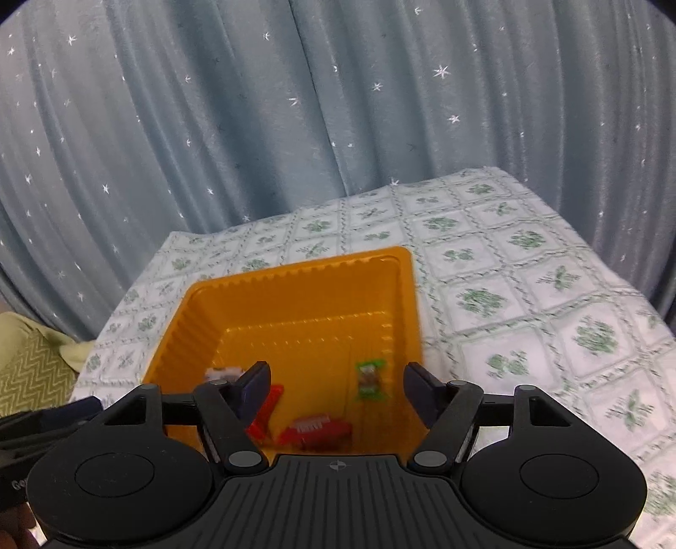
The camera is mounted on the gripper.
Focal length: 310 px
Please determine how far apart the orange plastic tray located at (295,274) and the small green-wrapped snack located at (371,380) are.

13.7 cm

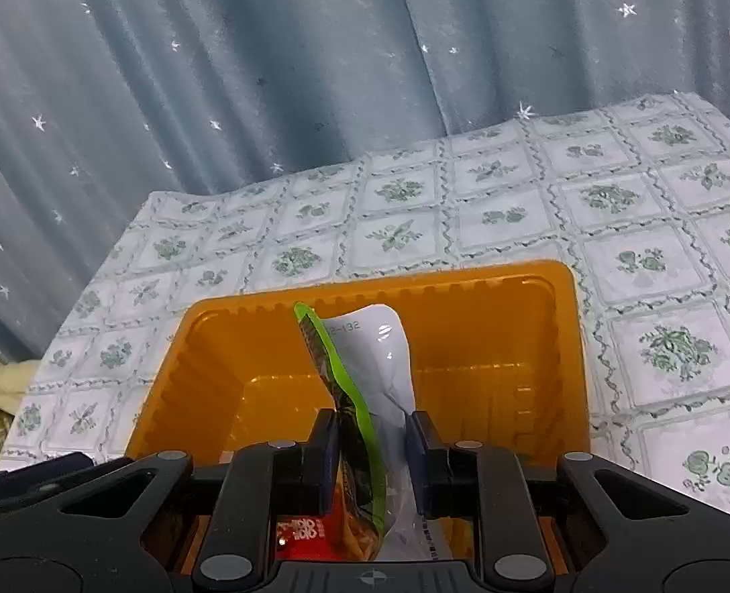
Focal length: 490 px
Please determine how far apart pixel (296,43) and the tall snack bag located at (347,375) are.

57.0 cm

